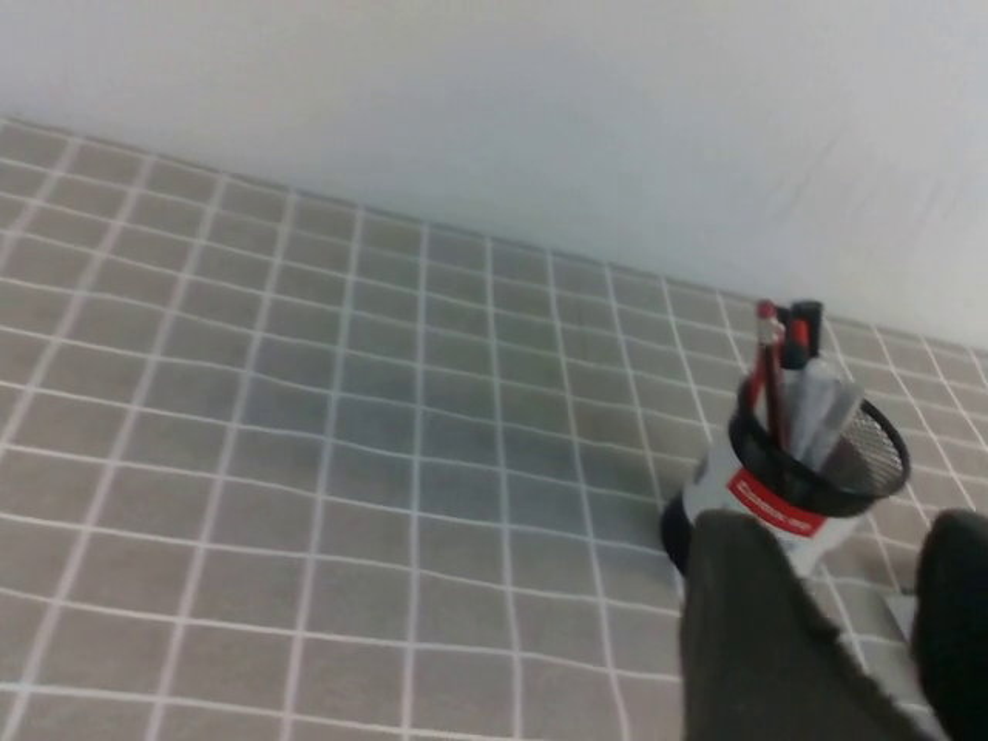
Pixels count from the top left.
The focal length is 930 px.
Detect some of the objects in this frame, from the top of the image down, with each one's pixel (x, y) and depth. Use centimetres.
- red pen: [757, 377], 44.1 cm
- black mesh pen holder: [811, 511], 43.3 cm

